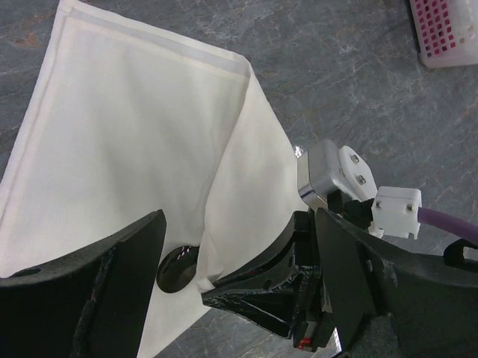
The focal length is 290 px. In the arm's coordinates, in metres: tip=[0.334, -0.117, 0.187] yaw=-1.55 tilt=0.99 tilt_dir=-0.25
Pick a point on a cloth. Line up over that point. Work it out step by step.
Cloth: pixel (148, 118)
Going straight down, the gripper lands at: (179, 206)
Error right in the image ≈ -0.033 m
Error up in the image ≈ 0.091 m
Image right, in the arm's axes = (cos(yaw), sin(yaw)) = (cos(-1.55), sin(-1.55)) = (0.021, -1.000)
Image up, in the arm's axes = (-sin(yaw), cos(yaw)) = (1.000, 0.021)
Move = error right * image right + error up * image up = -0.033 * (0.021, -1.000) + 0.091 * (1.000, 0.021) = (0.090, 0.035) m
New position = tip + move = (0.334, -0.117) + (0.090, 0.035) = (0.424, -0.082) m
Distance to move = sqrt(0.090^2 + 0.035^2) = 0.097 m
Lined up already (within 0.02 m)? 0.097 >= 0.02, so no
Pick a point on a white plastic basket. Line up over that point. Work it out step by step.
White plastic basket: pixel (445, 22)
Going straight down, the gripper lands at: (179, 206)
Error right in the image ≈ 0.351 m
Error up in the image ≈ 0.248 m
Image right, in the arm's axes = (cos(yaw), sin(yaw)) = (cos(-1.55), sin(-1.55)) = (0.021, -1.000)
Image up, in the arm's axes = (-sin(yaw), cos(yaw)) = (1.000, 0.021)
Move = error right * image right + error up * image up = 0.351 * (0.021, -1.000) + 0.248 * (1.000, 0.021) = (0.255, -0.346) m
New position = tip + move = (0.334, -0.117) + (0.255, -0.346) = (0.589, -0.463) m
Distance to move = sqrt(0.255^2 + (-0.346)^2) = 0.430 m
Lined up already (within 0.02 m)? 0.430 >= 0.02, so no
